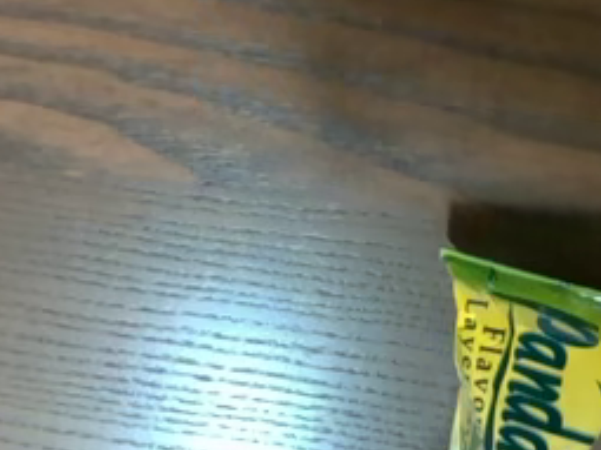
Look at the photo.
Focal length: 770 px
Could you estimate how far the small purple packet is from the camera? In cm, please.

I don't see any small purple packet in this image.

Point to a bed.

This photo doesn't show any bed.

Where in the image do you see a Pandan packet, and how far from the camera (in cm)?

(536, 429), 15.8 cm

